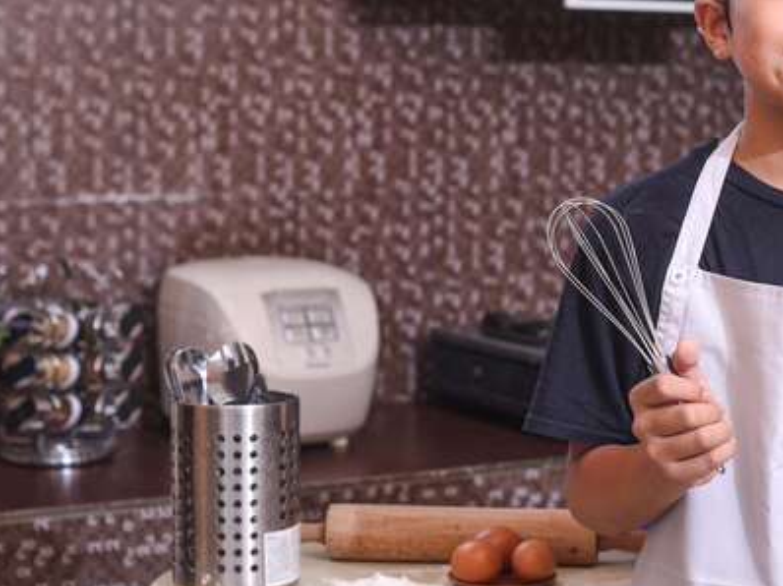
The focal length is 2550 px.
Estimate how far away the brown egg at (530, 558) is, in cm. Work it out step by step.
Edge pixels: (510, 561), (556, 561)
Physical span ≈ 4.0 cm
Apparent span = 556 − 510 = 46 px
Depth = focal length × physical span ÷ apparent span = 2550 × 4.0 ÷ 46 = 221.7 cm
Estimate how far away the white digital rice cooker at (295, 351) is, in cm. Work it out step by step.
Edge pixels: (157, 348), (379, 348)
Physical span ≈ 27.9 cm
Apparent span = 379 − 157 = 222 px
Depth = focal length × physical span ÷ apparent span = 2550 × 27.9 ÷ 222 = 320.5 cm
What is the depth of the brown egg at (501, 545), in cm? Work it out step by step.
Edge pixels: (478, 532), (510, 568)
Physical span ≈ 4.3 cm
Apparent span = √((510 − 478)² + (568 − 532)²) = 48 px
Depth = focal length × physical span ÷ apparent span = 2550 × 4.3 ÷ 48 = 228.4 cm
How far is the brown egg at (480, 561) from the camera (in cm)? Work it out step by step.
Edge pixels: (449, 561), (504, 561)
Physical span ≈ 4.8 cm
Apparent span = 504 − 449 = 55 px
Depth = focal length × physical span ÷ apparent span = 2550 × 4.8 ÷ 55 = 222.5 cm
